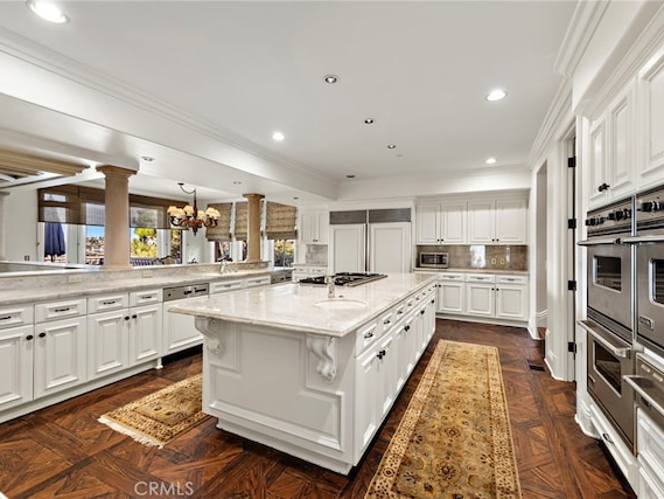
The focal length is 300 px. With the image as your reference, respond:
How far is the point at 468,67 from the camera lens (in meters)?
2.16

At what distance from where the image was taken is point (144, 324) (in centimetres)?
315

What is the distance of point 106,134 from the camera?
2594mm

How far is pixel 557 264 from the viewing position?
116 inches

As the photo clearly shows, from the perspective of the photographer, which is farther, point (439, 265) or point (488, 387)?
point (439, 265)

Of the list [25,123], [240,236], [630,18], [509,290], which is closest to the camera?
[630,18]

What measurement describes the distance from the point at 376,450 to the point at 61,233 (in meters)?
7.39

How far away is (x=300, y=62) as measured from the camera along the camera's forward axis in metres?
2.15

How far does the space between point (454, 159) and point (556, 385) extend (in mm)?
3088

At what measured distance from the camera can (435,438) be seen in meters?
2.00

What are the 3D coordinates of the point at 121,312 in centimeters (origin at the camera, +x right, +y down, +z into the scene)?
(-200, 60, 297)

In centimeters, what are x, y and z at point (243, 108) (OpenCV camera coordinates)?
(-82, -132, 286)

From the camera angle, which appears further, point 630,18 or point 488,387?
point 488,387

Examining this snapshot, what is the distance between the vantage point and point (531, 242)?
4365 mm

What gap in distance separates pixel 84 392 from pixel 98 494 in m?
1.46

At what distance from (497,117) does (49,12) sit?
11.3 feet

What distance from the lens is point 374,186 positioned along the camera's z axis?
580 centimetres

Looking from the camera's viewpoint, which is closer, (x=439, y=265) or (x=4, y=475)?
(x=4, y=475)

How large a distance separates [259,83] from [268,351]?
2.03 m

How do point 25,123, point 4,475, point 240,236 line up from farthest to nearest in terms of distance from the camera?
point 240,236 > point 25,123 > point 4,475

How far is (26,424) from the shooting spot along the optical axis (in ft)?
7.46

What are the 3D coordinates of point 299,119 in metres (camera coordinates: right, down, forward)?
(-0.33, -1.32, 3.12)

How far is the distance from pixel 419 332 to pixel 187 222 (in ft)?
12.9
